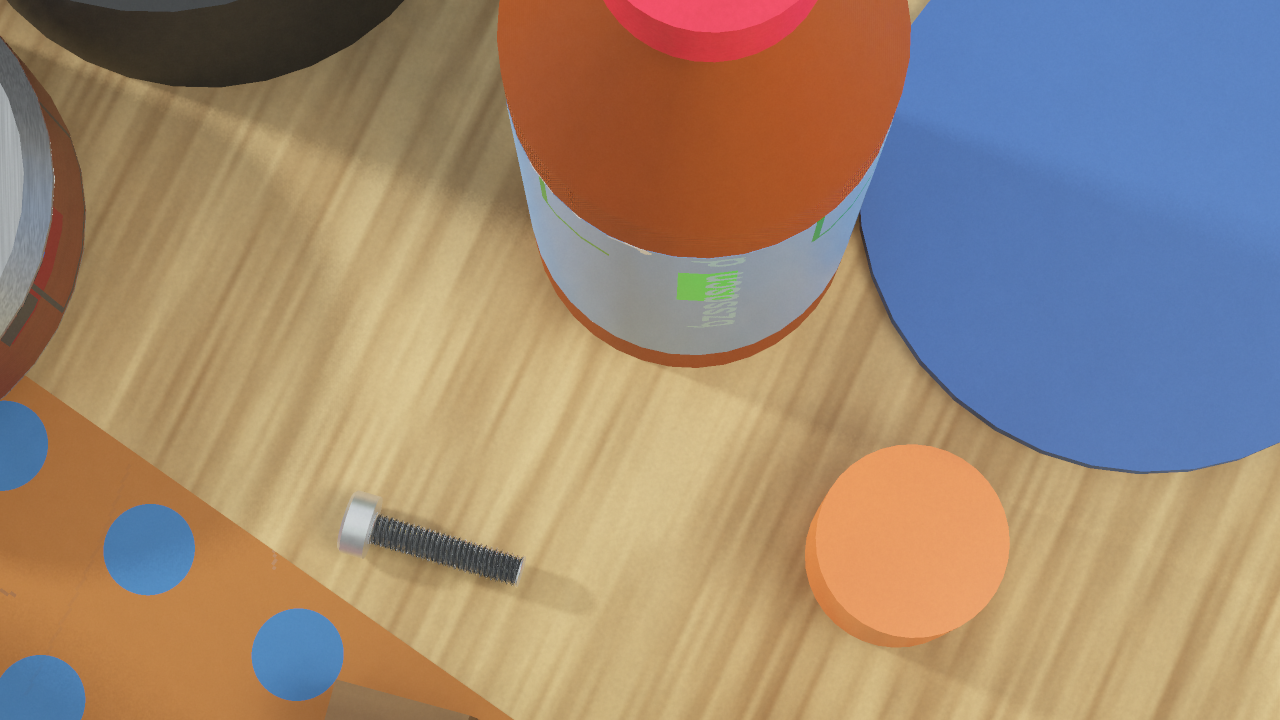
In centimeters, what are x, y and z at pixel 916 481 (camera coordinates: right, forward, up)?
(4.6, 44.1, -2.0)

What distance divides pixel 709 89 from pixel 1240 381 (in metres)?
0.172

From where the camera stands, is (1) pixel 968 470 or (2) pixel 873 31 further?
(1) pixel 968 470

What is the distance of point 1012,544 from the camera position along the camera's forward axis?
1.544 ft

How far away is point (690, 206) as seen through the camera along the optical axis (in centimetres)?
35.6

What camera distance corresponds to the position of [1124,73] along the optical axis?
48.0 cm

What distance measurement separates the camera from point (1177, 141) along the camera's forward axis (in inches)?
18.82

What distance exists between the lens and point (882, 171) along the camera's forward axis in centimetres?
47.7

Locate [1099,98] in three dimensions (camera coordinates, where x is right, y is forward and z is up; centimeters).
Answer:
(8.3, 47.9, 4.7)

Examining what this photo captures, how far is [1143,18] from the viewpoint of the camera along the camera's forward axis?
1.580 ft

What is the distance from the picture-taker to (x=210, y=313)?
47.8 cm

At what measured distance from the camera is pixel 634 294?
414 mm

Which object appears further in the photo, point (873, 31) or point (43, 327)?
point (43, 327)

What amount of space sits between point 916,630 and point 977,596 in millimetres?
12

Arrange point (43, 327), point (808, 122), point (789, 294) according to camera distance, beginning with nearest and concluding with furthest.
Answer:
point (808, 122), point (789, 294), point (43, 327)

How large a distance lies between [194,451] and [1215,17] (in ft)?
0.657

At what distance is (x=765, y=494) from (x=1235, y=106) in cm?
11.0

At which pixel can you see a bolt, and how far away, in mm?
(420,542), 463 mm
